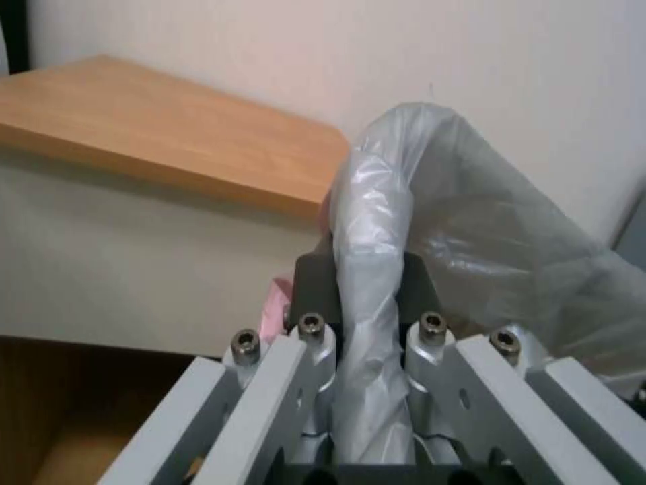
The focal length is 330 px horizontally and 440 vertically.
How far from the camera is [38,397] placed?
16.24 inches

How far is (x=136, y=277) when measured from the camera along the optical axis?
29.2 cm

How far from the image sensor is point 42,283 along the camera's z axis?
28.0 cm

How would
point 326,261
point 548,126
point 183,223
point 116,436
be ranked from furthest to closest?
point 548,126 > point 116,436 > point 183,223 > point 326,261

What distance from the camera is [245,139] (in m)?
0.36

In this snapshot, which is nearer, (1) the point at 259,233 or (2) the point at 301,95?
(1) the point at 259,233

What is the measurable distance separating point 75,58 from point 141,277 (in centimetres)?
39.6

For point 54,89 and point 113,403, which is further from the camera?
point 113,403

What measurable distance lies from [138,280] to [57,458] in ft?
1.12

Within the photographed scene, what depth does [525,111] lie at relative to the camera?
0.67 metres

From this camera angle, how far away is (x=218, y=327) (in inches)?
13.11

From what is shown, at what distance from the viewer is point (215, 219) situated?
0.28 m

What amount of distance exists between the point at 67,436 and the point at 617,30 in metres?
1.12

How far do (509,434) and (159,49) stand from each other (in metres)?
0.61

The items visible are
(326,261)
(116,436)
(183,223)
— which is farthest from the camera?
(116,436)

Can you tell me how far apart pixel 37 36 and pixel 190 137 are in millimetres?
393

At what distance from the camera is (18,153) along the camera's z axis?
238 mm

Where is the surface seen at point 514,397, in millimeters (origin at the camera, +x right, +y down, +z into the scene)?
(41, 25, 69)

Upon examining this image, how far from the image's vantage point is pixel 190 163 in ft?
0.85

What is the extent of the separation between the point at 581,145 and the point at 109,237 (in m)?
0.89

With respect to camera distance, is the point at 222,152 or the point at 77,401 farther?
the point at 77,401

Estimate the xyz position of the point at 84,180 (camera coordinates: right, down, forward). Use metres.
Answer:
(-0.184, -0.036, 0.250)

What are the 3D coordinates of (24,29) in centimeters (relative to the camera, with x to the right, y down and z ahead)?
(-43.1, -23.1, 47.1)
